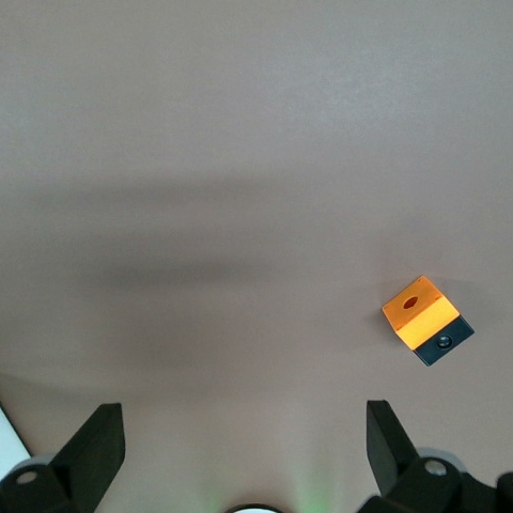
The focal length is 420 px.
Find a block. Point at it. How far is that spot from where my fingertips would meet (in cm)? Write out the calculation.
Where the fingertips would meet: at (245, 408), depth ≈ 16.4 cm
Block: at (421, 314), depth ≈ 48.7 cm
Forward = object depth - fingertip depth = 48.7 - 16.4 = 32.3 cm
Right of the fingertips ≈ 18.6 cm
Down from the fingertips ≈ 0.7 cm
Straight-line distance = sqrt(forward^2 + right^2 + down^2) = sqrt(32.3^2 + 18.6^2 + 0.7^2) = 37.3 cm
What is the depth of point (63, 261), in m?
0.552
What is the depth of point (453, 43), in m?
0.467
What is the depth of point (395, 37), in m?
0.466
